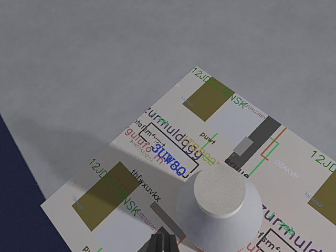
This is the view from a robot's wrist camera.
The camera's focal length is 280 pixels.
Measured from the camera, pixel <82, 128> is 0.419 m away.
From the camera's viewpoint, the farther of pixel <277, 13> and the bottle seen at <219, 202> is pixel <277, 13>.
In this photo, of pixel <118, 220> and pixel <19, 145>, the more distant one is pixel <19, 145>.
